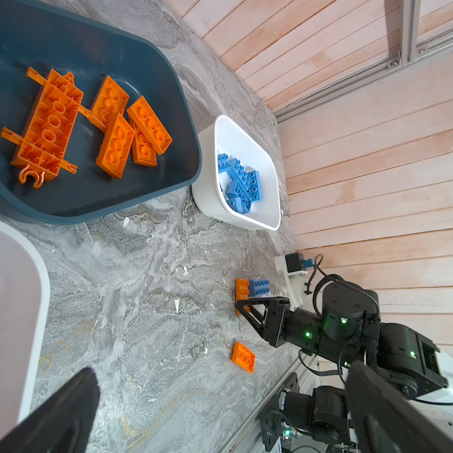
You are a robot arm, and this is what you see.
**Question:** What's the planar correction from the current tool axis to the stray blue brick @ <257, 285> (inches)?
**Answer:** Right by 3 inches and down by 9 inches

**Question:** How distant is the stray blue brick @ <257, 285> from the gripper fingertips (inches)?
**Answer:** 17 inches

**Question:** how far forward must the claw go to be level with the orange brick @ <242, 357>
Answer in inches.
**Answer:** 10 inches

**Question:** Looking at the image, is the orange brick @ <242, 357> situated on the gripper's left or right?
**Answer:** Right

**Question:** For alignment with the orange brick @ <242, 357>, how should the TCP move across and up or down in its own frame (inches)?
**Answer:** Right by 2 inches and down by 12 inches

